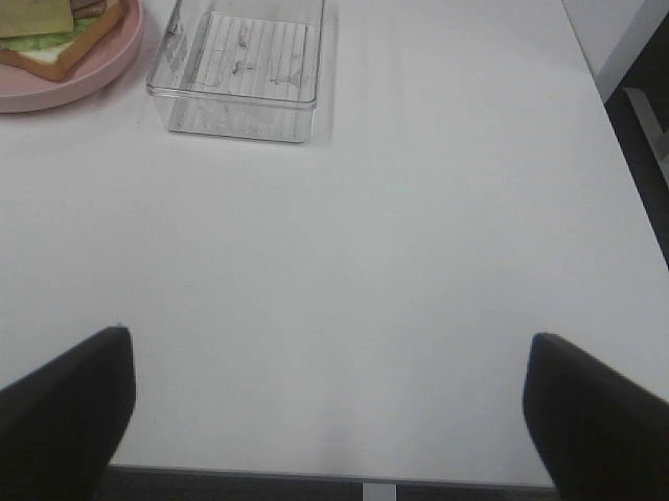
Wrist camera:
**Question:** For a straight-on approach to the pink plate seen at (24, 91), what lateral and vertical repositioning does the gripper need first, in cm? Use signs: + is right and up.
**Answer:** [-25.3, +2.4]

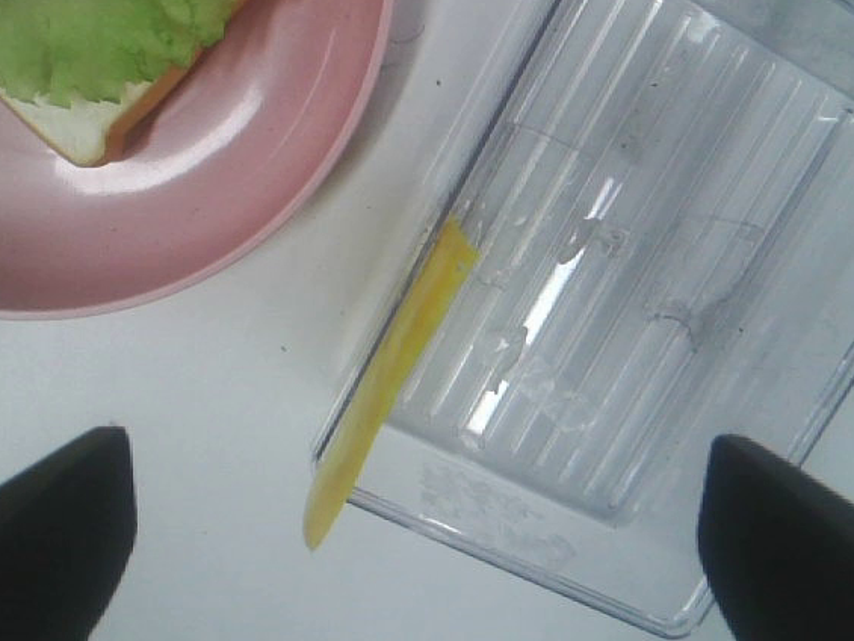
**Question:** For a straight-on approach to the pink plate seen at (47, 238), what lateral and vertical repositioning does the gripper need first, in cm? Use signs: + is right and up.
**Answer:** [-11.4, +0.3]

